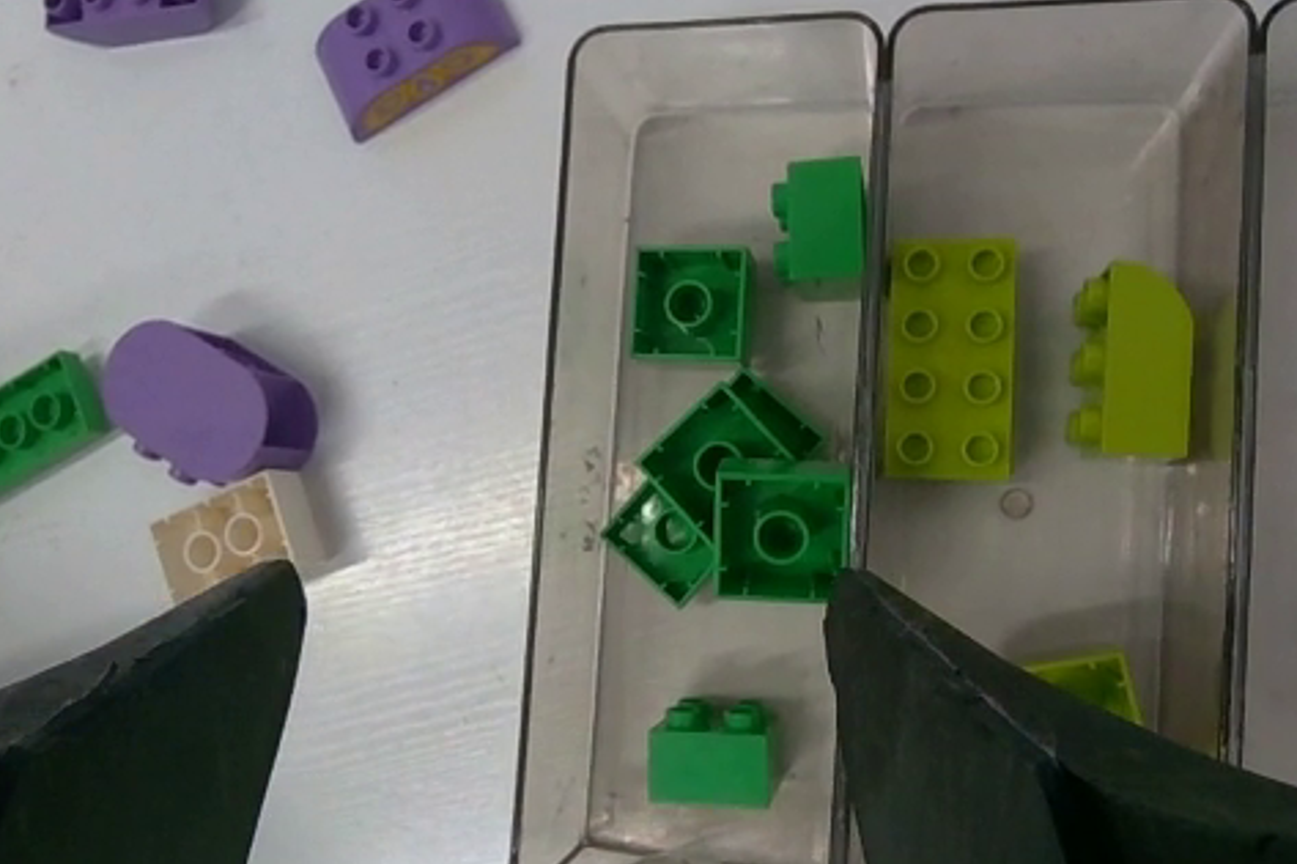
How far is the dark green lego near (x=695, y=292) from where the picture was taken, in m? Digits only.
0.305

Tell me how long the curved green brick near (x=1133, y=360) is, end to end. [m] Digits only.
0.046

